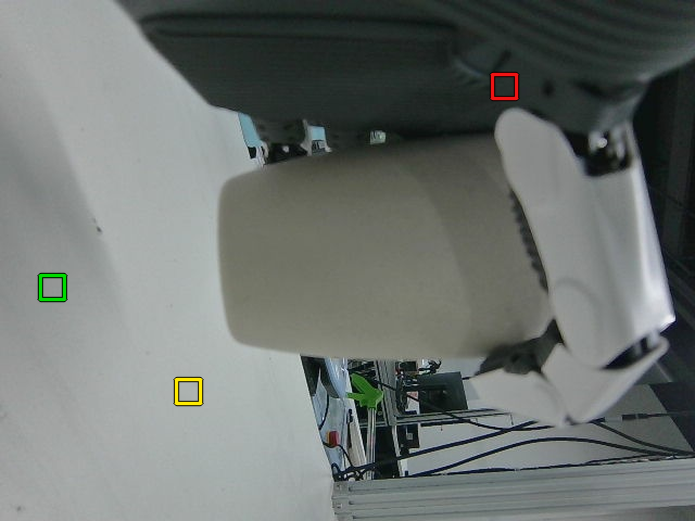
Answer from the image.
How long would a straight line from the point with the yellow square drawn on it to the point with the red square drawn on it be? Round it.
Close to 36 cm.
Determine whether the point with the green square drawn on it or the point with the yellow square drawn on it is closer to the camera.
That's the point with the green square drawn on it.
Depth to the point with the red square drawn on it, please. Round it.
The camera is 8 cm from the point with the red square drawn on it.
